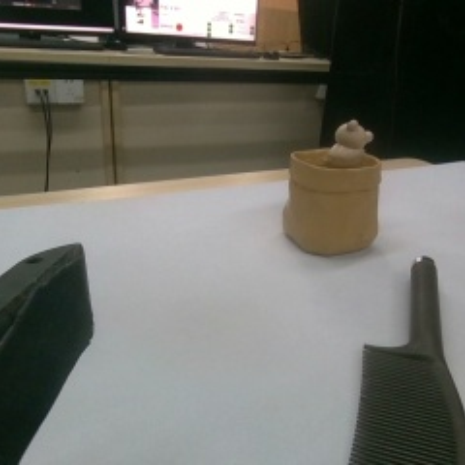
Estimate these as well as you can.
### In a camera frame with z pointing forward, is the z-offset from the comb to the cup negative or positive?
positive

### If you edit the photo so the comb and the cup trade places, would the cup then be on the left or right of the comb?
right

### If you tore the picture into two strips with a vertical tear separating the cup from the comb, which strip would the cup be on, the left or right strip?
left

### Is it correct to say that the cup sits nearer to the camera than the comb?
no

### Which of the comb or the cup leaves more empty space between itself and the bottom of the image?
the cup

